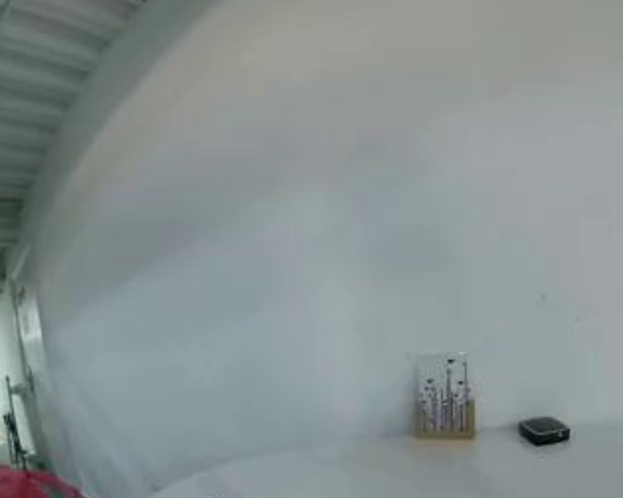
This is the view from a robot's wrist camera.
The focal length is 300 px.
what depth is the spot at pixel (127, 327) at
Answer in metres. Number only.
0.941
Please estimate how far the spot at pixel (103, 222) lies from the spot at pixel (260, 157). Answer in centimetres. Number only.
80.6
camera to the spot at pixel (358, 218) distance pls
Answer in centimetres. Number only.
61.8
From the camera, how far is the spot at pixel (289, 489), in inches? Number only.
13.4
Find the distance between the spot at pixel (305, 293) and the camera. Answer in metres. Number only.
0.644
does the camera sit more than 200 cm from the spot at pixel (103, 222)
no
